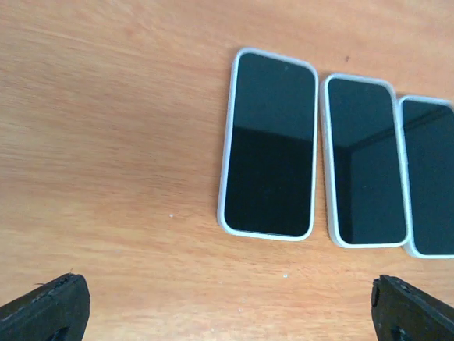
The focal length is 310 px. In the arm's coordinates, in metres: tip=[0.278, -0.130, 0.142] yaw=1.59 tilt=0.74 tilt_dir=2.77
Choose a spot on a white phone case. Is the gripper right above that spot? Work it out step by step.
White phone case: pixel (221, 218)
Going straight down, the gripper lands at: (171, 270)
Offset right in the image: about 0.032 m
Offset up in the image: about 0.036 m
Image right, in the arm's axes = (cos(yaw), sin(yaw)) = (cos(1.59), sin(1.59)) = (-0.019, 1.000)
Image up, in the arm's axes = (-sin(yaw), cos(yaw)) = (-1.000, -0.019)
Move = offset right * image right + offset up * image up = 0.032 * (-0.019, 1.000) + 0.036 * (-1.000, -0.019) = (-0.037, 0.031) m
New position = tip + move = (0.278, -0.130) + (-0.037, 0.031) = (0.241, -0.099) m
Length of the move = sqrt((-0.037)^2 + 0.031^2) = 0.048 m
Lined up (within 0.02 m)? 0.048 >= 0.02, so no
